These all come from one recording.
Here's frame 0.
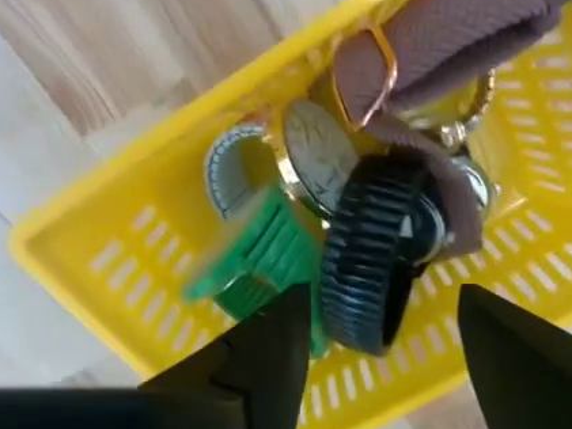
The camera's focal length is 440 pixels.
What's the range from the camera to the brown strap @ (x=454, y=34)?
8.8 cm
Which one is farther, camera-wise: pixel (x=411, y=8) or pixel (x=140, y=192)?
pixel (x=140, y=192)
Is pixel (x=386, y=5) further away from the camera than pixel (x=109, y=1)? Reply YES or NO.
NO
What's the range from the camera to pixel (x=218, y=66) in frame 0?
15.8 cm
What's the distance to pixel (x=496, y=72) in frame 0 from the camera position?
14.5 cm
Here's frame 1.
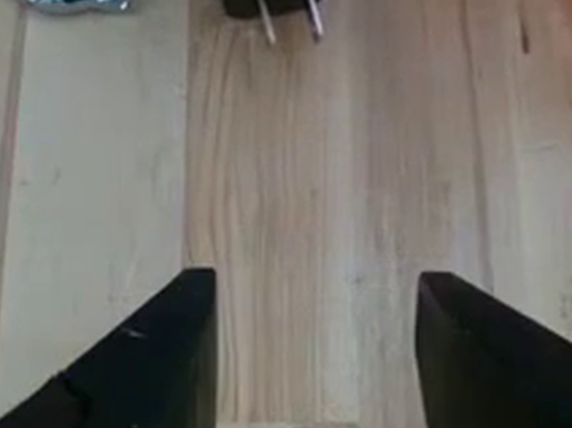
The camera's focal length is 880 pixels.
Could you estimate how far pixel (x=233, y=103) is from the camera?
23.3 cm
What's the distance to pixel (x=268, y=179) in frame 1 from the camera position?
22.9 cm
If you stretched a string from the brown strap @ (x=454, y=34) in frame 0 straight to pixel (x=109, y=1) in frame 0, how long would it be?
11.6 cm
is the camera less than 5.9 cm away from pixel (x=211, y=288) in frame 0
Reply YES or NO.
NO
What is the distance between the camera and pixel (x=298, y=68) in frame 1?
23.7 cm
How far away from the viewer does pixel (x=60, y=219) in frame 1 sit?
21.9 cm
